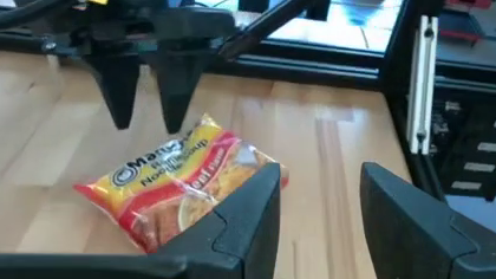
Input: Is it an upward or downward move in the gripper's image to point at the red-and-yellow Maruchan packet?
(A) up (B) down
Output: (B) down
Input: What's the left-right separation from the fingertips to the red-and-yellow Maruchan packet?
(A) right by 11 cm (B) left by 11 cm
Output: (B) left by 11 cm
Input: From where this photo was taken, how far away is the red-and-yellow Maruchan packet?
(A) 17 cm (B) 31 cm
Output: (B) 31 cm
